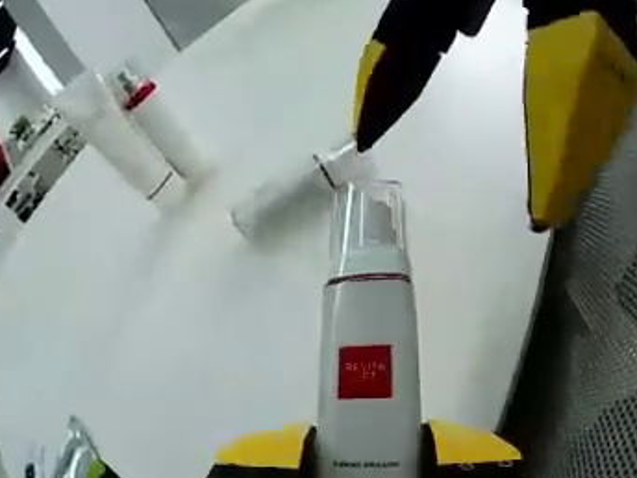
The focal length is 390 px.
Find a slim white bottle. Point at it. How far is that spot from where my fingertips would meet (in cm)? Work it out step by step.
Where the fingertips would meet: pixel (353, 397), depth: about 12.4 cm
Slim white bottle: pixel (369, 384), depth: about 9.9 cm
Ahead = object depth - fingertip depth = 9.9 - 12.4 = -2.5 cm
Right of the fingertips: about 0.5 cm
Down from the fingertips: about -1.4 cm
Total distance = sqrt(ahead^2 + right^2 + down^2) = sqrt((-2.5)^2 + 0.5^2 + (-1.4)^2) = 2.9 cm
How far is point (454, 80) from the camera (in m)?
0.35
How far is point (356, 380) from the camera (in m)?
0.10
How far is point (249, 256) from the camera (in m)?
0.30
